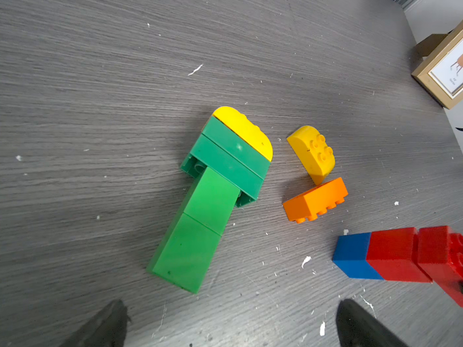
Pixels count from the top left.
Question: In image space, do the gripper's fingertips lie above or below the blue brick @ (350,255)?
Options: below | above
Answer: below

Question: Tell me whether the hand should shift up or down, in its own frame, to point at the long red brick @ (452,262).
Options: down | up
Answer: down

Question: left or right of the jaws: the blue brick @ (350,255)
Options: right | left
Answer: right

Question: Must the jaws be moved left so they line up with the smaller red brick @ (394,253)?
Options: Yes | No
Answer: No

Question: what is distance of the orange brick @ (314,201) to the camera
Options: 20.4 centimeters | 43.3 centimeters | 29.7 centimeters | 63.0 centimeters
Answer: 20.4 centimeters

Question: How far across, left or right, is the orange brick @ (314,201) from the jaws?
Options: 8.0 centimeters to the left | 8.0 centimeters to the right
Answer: 8.0 centimeters to the right

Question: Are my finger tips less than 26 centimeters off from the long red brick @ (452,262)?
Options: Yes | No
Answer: Yes

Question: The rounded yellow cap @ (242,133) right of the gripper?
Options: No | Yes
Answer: Yes

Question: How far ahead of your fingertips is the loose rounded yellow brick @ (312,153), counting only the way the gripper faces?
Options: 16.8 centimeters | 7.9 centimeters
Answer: 16.8 centimeters

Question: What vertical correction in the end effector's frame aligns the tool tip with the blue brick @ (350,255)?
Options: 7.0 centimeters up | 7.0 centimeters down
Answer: 7.0 centimeters down

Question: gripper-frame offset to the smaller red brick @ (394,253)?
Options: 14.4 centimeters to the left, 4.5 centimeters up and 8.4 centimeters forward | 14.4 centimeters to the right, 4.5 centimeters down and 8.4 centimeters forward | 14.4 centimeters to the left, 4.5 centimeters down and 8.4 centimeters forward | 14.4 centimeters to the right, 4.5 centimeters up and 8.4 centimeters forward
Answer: 14.4 centimeters to the right, 4.5 centimeters down and 8.4 centimeters forward

